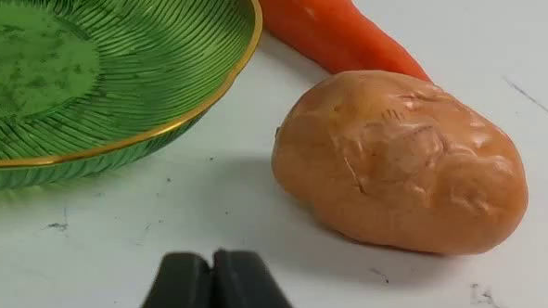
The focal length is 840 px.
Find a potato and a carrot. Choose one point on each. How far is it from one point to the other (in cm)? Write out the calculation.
Potato: pixel (399, 166), depth ~ 29.9 cm
Carrot: pixel (316, 22), depth ~ 43.0 cm
Gap across the image ~ 6.3 cm
Depth gap = 43.0 - 29.9 = 13.1 cm
Total distance = sqrt(gap across the image**2 + depth gap**2) = sqrt(6.3**2 + 13.1**2) = 14.5 cm
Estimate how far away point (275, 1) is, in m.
0.45
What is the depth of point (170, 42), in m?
0.43
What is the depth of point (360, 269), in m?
0.33
